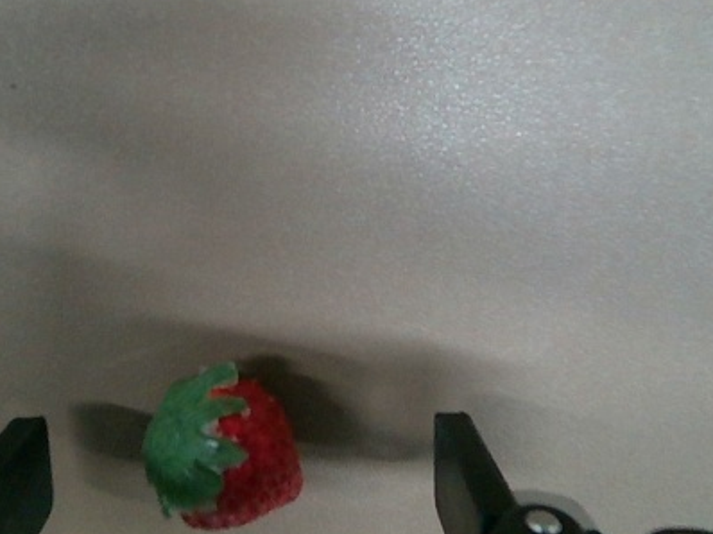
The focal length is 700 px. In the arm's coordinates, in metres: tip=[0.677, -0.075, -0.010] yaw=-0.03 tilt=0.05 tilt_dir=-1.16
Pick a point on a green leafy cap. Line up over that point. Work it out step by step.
Green leafy cap: pixel (187, 457)
Where the gripper would land: (243, 436)
Gap right in the picture ≈ -0.010 m
Gap up in the picture ≈ 0.010 m, after correcting for the viewing angle (in raw pixels, the point is below the landing spot)
Picture right, in the arm's axes = (cos(yaw), sin(yaw)) = (cos(-0.03), sin(-0.03)) = (1.000, -0.030)
Picture up, in the arm's axes = (-sin(yaw), cos(yaw)) = (0.030, 1.000)
Move = gap right * picture right + gap up * picture up = -0.010 * (1.000, -0.030) + 0.010 * (0.030, 1.000) = (-0.010, 0.010) m
Goal = tip + move = (0.677, -0.075) + (-0.010, 0.010) = (0.667, -0.065) m
Distance to move = sqrt((-0.010)^2 + 0.010^2) = 0.014 m
Lined up before moving (within 0.02 m)? 0.014 < 0.02, so yes
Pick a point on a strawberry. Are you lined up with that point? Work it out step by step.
Strawberry: pixel (223, 463)
Where the gripper would land: (243, 436)
Gap right in the picture ≈ -0.003 m
Gap up in the picture ≈ 0.009 m, after correcting for the viewing angle (in raw pixels, the point is below the landing spot)
Picture right, in the arm's axes = (cos(yaw), sin(yaw)) = (cos(-0.03), sin(-0.03)) = (1.000, -0.030)
Picture up, in the arm's axes = (-sin(yaw), cos(yaw)) = (0.030, 1.000)
Move = gap right * picture right + gap up * picture up = -0.003 * (1.000, -0.030) + 0.009 * (0.030, 1.000) = (-0.003, 0.009) m
Goal = tip + move = (0.677, -0.075) + (-0.003, 0.009) = (0.674, -0.066) m
Distance to move = sqrt((-0.003)^2 + 0.009^2) = 0.009 m
Lined up (within 0.02 m)? 0.009 < 0.02, so yes
